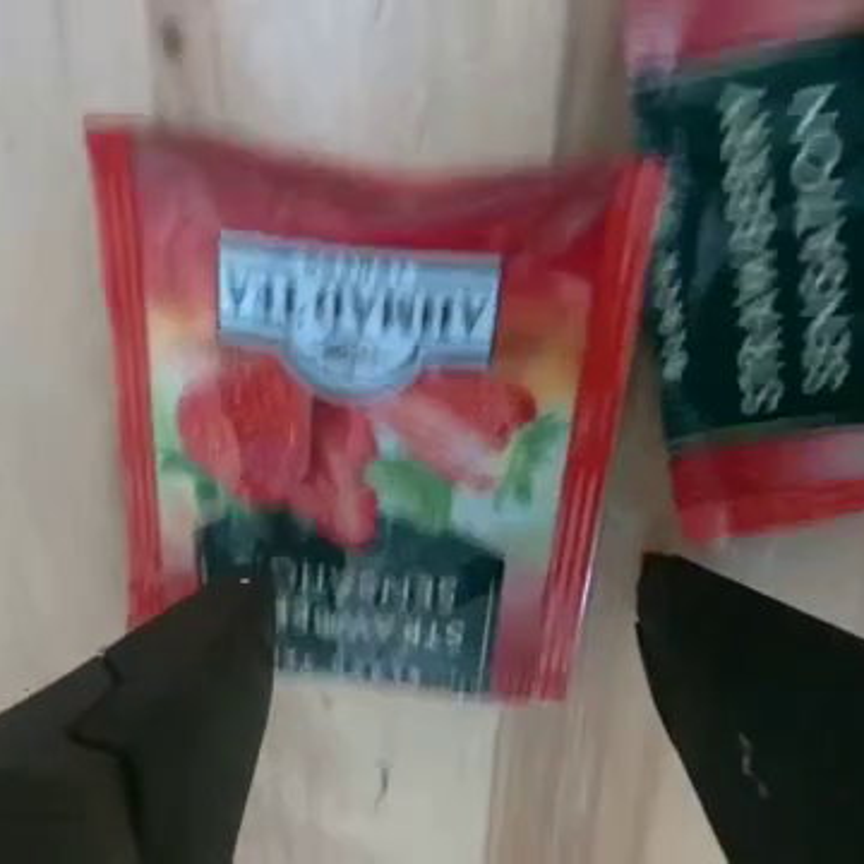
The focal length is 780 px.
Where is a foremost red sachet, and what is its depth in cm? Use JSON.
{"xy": [378, 322], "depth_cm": 8.1}
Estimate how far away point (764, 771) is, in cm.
7.7
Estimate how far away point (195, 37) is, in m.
0.081
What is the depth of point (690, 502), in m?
0.084
